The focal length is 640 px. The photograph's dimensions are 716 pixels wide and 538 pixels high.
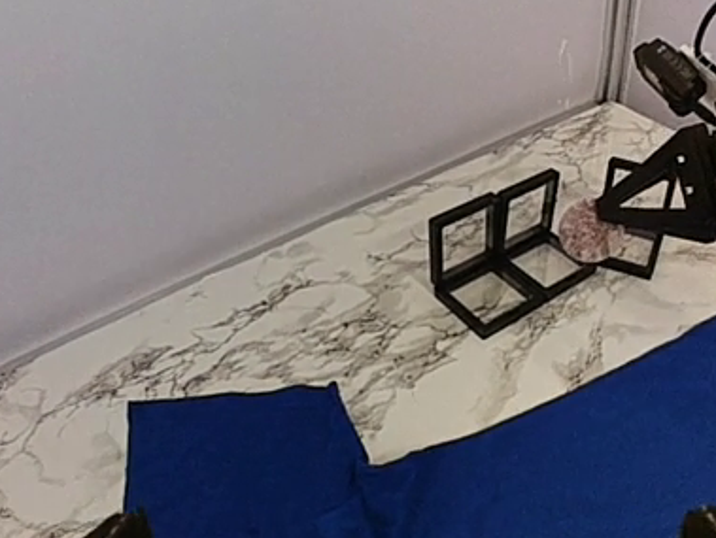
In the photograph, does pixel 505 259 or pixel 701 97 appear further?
pixel 505 259

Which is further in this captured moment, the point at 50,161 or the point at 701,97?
the point at 50,161

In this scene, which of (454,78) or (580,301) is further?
(454,78)

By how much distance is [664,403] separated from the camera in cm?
44.0

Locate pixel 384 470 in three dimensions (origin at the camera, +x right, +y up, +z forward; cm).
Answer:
(1.6, -13.1, 40.1)

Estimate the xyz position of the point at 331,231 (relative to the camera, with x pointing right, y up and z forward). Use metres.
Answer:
(-0.027, 0.038, 0.650)

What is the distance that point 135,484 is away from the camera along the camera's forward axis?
43.0cm

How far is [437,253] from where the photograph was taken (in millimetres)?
534

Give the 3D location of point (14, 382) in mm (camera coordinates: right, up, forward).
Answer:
(-310, -105, 514)

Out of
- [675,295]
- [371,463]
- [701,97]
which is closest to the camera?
[701,97]

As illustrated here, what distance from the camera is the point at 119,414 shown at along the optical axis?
1.588ft

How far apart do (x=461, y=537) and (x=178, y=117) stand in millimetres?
412

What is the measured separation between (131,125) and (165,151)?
1.71 inches

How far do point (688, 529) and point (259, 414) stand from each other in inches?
16.11

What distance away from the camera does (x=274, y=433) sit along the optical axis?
0.457 metres

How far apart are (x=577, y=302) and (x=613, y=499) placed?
19.8 centimetres

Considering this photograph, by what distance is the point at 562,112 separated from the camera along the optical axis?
82.2 cm

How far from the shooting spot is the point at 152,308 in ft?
1.898

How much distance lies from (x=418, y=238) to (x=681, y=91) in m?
0.314

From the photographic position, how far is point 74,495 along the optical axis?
0.427 meters

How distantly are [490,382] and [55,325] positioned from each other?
405mm

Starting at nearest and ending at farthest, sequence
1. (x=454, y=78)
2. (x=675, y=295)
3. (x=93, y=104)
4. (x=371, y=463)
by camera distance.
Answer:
1. (x=371, y=463)
2. (x=93, y=104)
3. (x=675, y=295)
4. (x=454, y=78)

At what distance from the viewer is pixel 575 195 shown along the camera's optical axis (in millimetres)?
664
